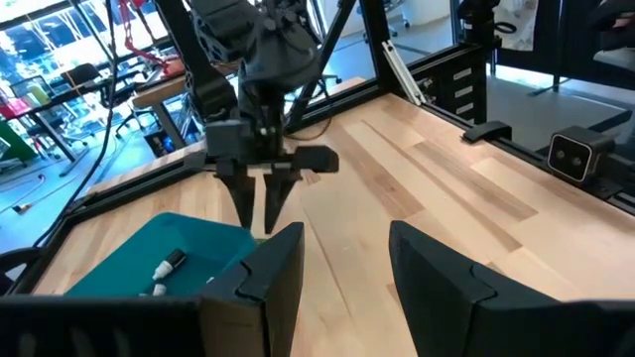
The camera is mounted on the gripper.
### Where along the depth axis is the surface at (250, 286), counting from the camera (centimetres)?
Around 6.3 centimetres.

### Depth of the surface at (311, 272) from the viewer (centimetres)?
Maybe 35.9 centimetres.

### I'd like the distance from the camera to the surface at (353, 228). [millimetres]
Approximately 395 millimetres.

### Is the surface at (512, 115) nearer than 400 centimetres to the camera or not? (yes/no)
yes

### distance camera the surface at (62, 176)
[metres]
Depth: 3.775 metres.

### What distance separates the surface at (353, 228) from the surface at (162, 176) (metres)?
Estimated: 0.466 metres.

